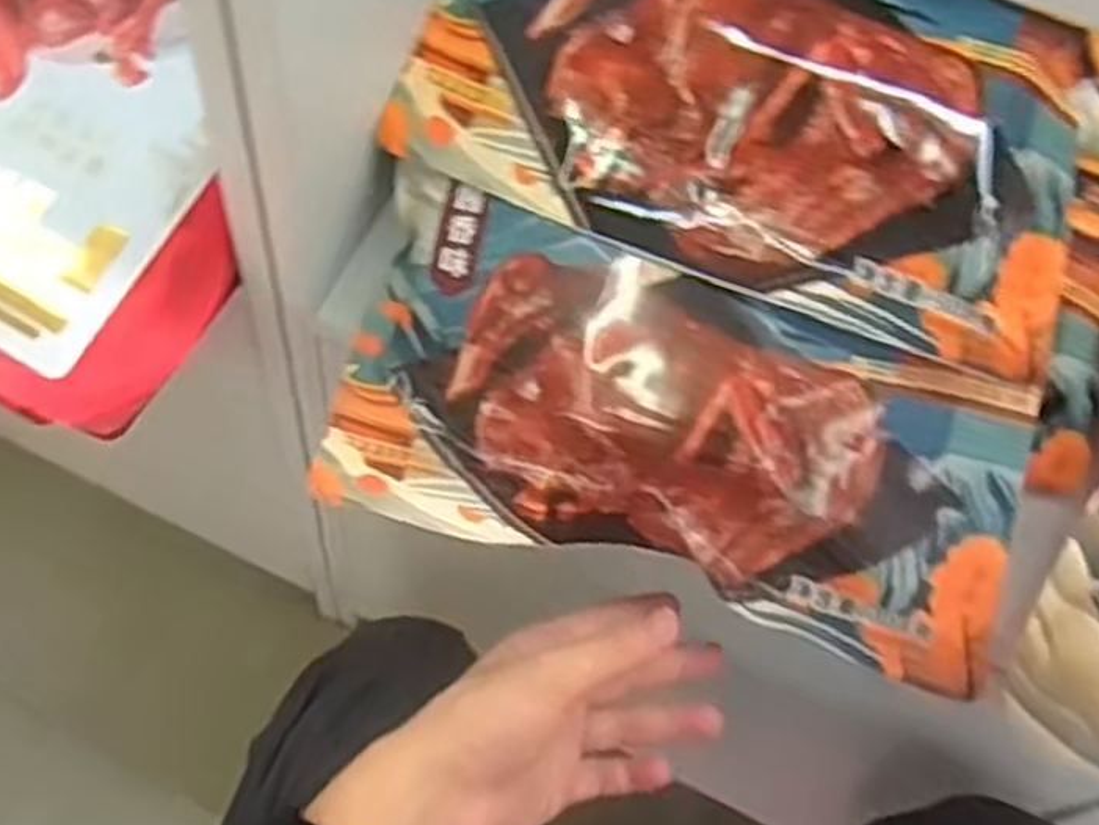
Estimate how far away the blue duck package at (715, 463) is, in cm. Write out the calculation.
Opposite edges: (358, 329), (1011, 538)
Physical size ≈ 30.8 cm
Apparent size = sqrt((1011 - 358)^2 + (538 - 329)^2) = 686 px
Focal length ≈ 1190 px
Depth = focal length * physical size / apparent size = 1190 * 30.8 / 686 = 53.4 cm
